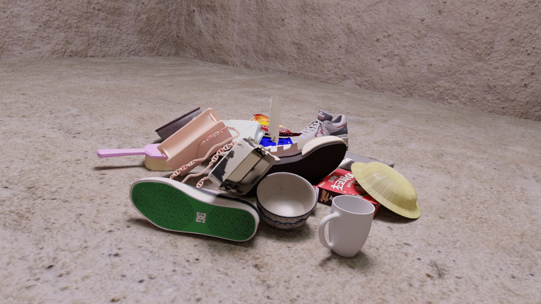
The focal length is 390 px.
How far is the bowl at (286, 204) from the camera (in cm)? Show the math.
Edge pixels: (256, 201), (316, 201)
Real span across the view ≈ 11.6 cm
Apparent span = 316 - 256 = 60 px
Distance = focal length × real span / apparent span = 390 × 11.6 / 60 = 75.4 cm
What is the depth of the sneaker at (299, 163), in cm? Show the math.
Edge pixels: (263, 177), (346, 144)
Real span across the view ≈ 20.7 cm
Apparent span = √((346 - 263)² + (177 - 144)²) = 89 px
Distance = focal length × real span / apparent span = 390 × 20.7 / 89 = 90.7 cm
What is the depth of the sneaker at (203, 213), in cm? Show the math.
Edge pixels: (129, 193), (256, 228)
Real span across the view ≈ 23.7 cm
Apparent span = √((256 - 129)² + (228 - 193)²) = 132 px
Distance = focal length × real span / apparent span = 390 × 23.7 / 132 = 70.0 cm
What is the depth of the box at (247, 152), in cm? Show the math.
Edge pixels: (278, 101), (212, 182)
Real span across the view ≈ 18.7 cm
Apparent span = √((278 - 212)² + (182 - 101)²) = 104 px
Distance = focal length × real span / apparent span = 390 × 18.7 / 104 = 70.1 cm
